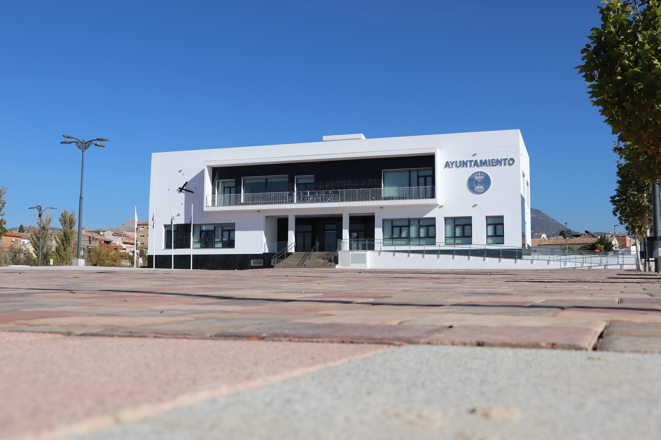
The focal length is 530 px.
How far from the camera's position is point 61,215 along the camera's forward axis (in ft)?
181

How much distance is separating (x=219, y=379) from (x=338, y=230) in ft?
123

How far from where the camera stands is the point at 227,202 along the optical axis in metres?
39.6

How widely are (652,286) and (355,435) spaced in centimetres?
1094

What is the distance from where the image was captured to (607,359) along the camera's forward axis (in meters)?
2.29

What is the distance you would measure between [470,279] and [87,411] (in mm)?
14431

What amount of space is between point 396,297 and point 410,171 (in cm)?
3005

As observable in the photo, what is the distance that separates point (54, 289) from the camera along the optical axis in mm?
9000

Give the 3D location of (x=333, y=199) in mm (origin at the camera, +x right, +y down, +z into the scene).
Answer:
(219, -1414, 37250)

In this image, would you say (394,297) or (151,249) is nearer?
(394,297)

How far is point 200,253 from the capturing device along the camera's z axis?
3997 centimetres

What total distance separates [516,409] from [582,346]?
131 cm

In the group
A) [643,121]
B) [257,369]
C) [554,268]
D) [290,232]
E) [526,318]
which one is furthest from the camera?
[290,232]

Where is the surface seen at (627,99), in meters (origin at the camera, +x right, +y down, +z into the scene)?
(4.76, -1.94, 8.48)

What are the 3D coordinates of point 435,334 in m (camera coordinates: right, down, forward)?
(0.61, 0.67, 3.10)

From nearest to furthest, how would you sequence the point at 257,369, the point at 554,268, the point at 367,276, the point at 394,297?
the point at 257,369
the point at 394,297
the point at 367,276
the point at 554,268

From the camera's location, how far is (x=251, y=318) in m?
4.20

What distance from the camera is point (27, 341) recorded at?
9.73ft

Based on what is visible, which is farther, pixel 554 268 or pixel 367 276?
pixel 554 268

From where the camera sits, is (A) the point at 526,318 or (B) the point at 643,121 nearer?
(A) the point at 526,318

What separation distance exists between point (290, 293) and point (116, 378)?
6.11 m

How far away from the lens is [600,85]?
28.4ft

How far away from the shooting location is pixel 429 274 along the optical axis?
20641mm
